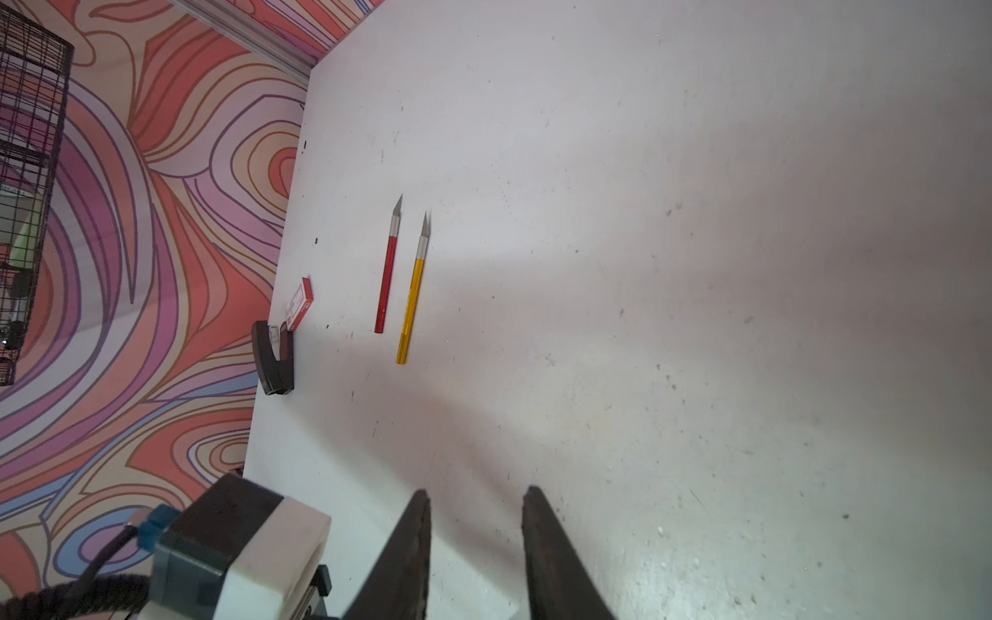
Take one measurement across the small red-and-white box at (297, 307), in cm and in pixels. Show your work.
Physical span ≈ 7.5 cm
Edges: (287, 328), (310, 283)
Apparent span = √((310 - 287)² + (328 - 283)²) = 51 px
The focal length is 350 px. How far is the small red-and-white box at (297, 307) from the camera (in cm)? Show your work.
Distance = focal length × physical span / apparent span = 350 × 7.5 / 51 = 51.5 cm
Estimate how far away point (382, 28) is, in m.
0.46
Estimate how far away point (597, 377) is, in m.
0.20
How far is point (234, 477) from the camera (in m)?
0.13
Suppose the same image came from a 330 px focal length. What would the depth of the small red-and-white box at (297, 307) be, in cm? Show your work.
Distance = focal length × physical span / apparent span = 330 × 7.5 / 51 = 48.5 cm
